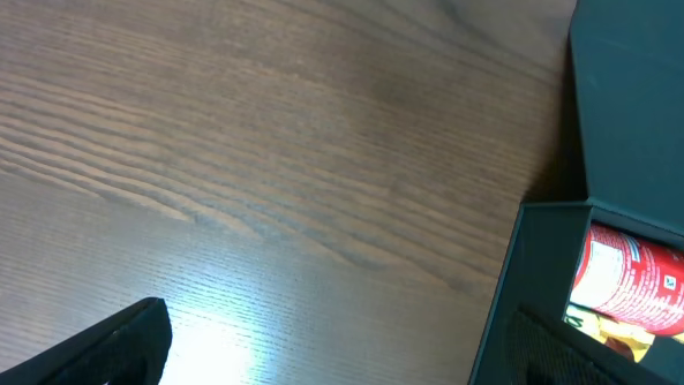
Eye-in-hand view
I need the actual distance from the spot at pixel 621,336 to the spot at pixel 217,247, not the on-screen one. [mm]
326
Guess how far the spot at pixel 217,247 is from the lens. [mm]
309
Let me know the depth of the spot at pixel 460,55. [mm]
330
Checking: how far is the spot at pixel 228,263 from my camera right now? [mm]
309
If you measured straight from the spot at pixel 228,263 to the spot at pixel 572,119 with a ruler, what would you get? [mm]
325
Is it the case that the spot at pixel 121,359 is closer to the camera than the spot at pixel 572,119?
yes
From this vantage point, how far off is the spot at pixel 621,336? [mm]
293
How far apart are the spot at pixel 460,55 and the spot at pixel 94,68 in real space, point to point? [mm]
314
